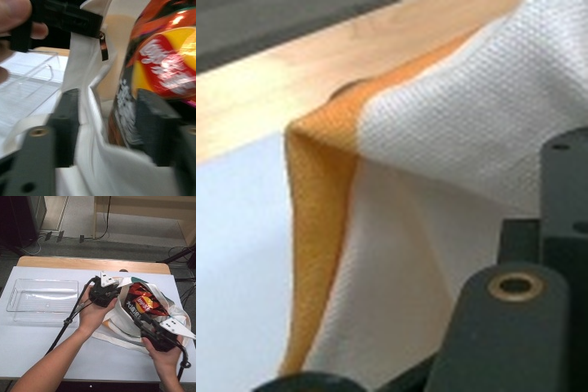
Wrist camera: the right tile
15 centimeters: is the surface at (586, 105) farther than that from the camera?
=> No
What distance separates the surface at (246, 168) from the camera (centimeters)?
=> 34.5 centimeters
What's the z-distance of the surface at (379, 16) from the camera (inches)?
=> 18.0 inches
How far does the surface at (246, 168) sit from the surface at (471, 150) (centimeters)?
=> 23.6 centimeters
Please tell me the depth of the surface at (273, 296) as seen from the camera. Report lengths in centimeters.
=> 29.3 centimeters
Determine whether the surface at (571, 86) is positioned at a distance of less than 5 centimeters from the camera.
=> No
